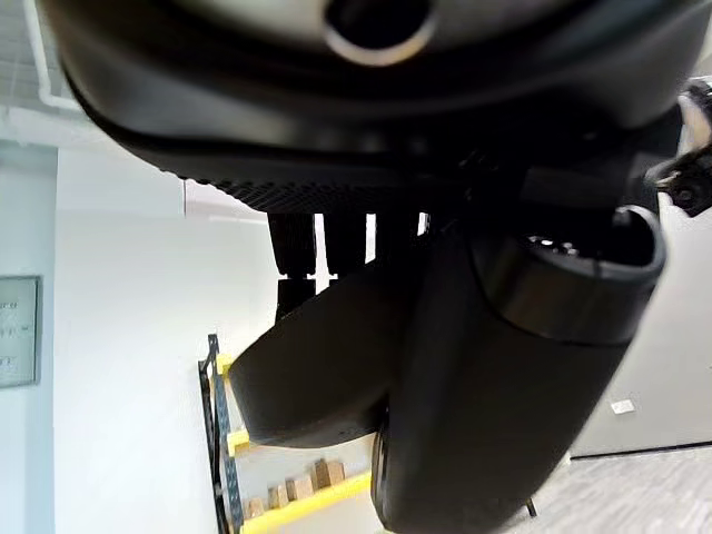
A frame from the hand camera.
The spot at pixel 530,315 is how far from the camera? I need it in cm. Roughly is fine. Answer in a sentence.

Measured from the camera, the spot at pixel 530,315 is 6 centimetres away.

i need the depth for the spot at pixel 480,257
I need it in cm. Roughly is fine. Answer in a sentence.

In camera coordinates, the spot at pixel 480,257 has a depth of 6 centimetres.

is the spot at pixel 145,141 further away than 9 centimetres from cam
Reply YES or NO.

NO.

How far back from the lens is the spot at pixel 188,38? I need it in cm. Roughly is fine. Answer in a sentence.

The distance between the camera and the spot at pixel 188,38 comes out to 5 centimetres.

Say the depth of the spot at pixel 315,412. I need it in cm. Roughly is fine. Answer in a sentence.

In camera coordinates, the spot at pixel 315,412 has a depth of 10 centimetres.

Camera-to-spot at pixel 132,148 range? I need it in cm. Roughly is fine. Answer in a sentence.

Relative to the camera, the spot at pixel 132,148 sits at a depth of 6 centimetres.

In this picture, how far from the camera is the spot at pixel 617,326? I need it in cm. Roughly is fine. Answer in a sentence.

The depth of the spot at pixel 617,326 is 6 centimetres.

